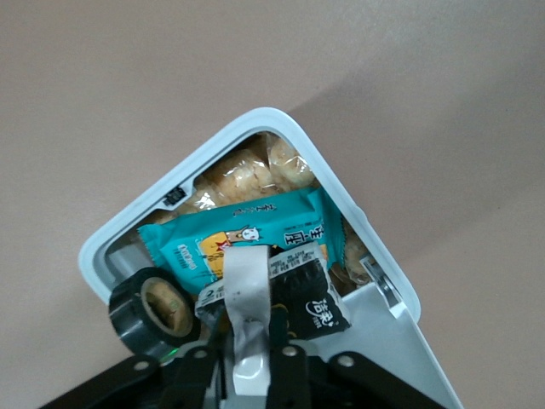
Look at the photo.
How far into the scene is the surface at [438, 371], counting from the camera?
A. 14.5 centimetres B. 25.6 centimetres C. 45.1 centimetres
A
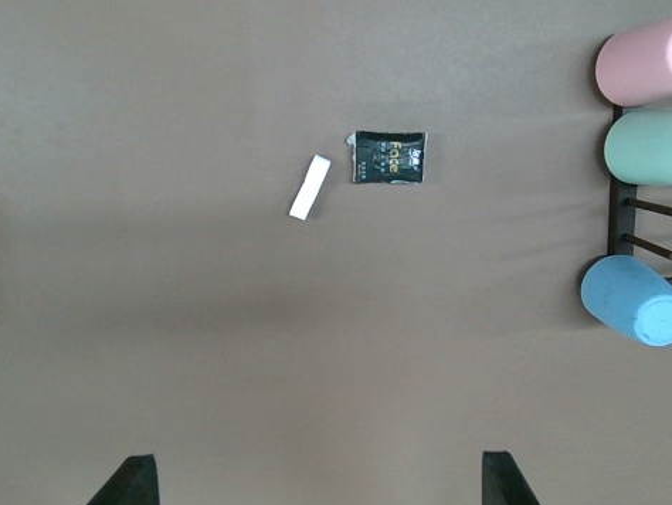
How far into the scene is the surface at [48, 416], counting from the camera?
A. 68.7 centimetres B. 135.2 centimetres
A
